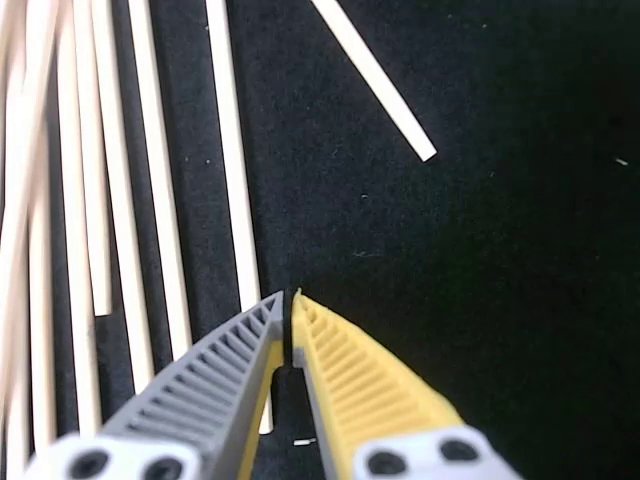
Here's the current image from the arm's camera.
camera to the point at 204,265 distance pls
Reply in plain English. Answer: Relative to the camera, the point at 204,265 sits at a depth of 14.5 centimeters.
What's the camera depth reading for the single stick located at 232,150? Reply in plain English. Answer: In this image, the depth of the single stick located at 232,150 is roughly 14.3 centimeters.
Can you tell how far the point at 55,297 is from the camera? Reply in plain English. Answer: The depth of the point at 55,297 is 15.0 centimeters.
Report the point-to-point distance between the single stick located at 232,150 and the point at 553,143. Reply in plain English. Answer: As the crow flies, the single stick located at 232,150 to the point at 553,143 is 9.8 centimeters.
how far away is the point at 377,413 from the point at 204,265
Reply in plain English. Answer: The point at 204,265 and the point at 377,413 are 7.9 centimeters apart.
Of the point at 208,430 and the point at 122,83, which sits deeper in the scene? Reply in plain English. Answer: Given the point at 208,430 and the point at 122,83, the farther one from the lens is the point at 122,83.
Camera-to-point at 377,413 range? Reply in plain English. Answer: Relative to the camera, the point at 377,413 sits at a depth of 8.5 centimeters.
